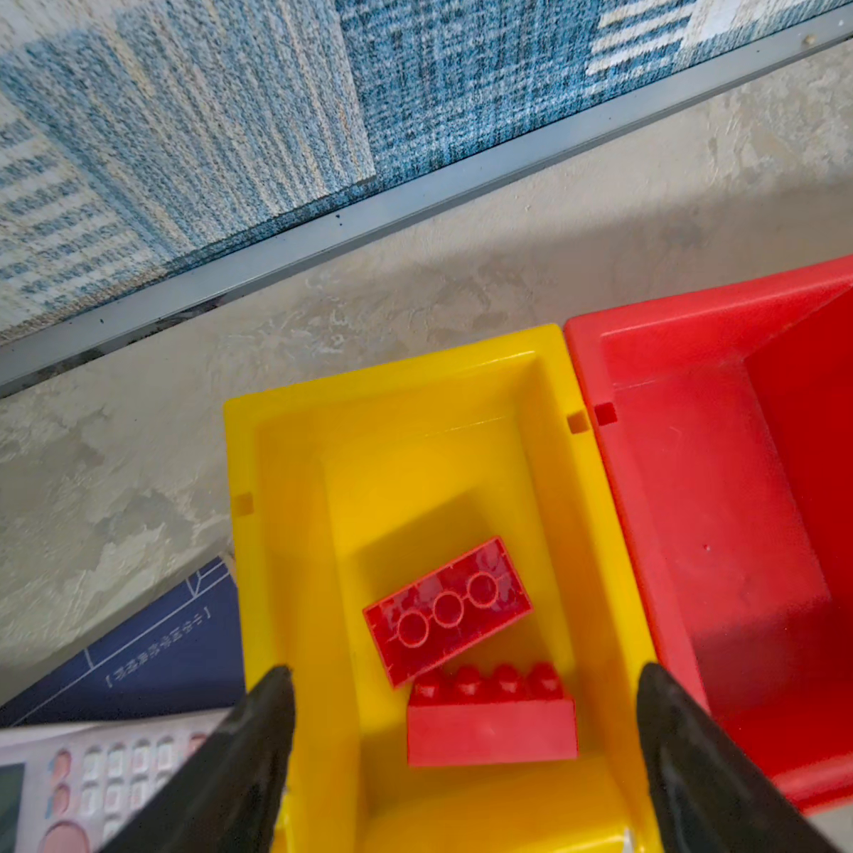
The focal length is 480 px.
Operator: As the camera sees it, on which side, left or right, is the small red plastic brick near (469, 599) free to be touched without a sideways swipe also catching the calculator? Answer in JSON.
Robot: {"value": "right"}
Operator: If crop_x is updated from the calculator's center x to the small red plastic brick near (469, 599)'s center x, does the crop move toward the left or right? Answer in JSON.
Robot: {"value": "right"}
